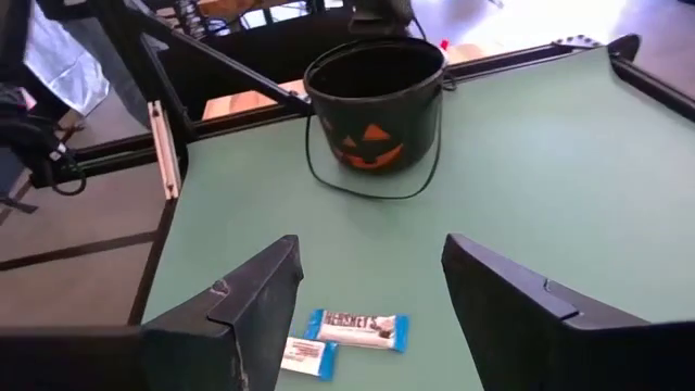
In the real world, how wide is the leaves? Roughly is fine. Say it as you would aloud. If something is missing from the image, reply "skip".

skip

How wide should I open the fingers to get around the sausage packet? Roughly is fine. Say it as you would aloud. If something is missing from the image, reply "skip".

skip

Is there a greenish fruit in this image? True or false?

false

Judging by the image, how wide do you think the black bucket is? Roughly is fine. Say it as you would aloud. If something is missing from the image, reply "skip".

fifteen centimetres

